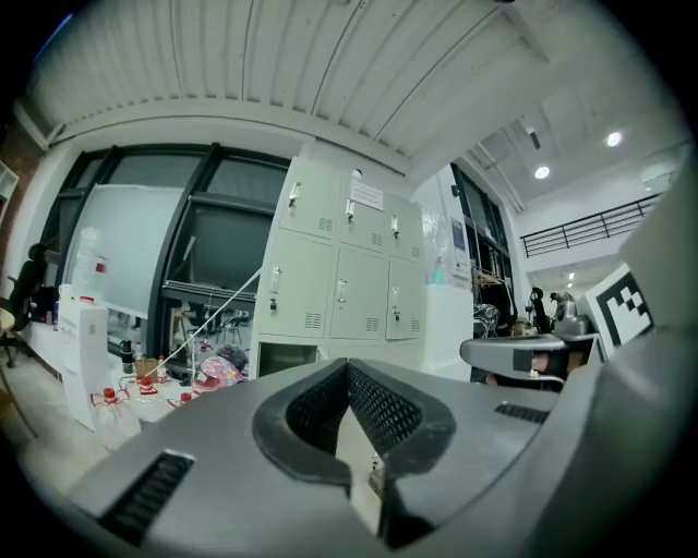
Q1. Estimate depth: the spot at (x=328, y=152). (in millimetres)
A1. approx. 1396 mm

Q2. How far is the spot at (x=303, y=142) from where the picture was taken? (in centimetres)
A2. approx. 128.5 cm

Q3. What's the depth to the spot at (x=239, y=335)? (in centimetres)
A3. approx. 129.8 cm

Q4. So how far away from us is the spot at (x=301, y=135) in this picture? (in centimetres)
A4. approx. 126.2 cm

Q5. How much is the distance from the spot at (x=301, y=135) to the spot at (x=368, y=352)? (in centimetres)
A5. approx. 190.1 cm

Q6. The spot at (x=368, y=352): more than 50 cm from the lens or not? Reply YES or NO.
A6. YES

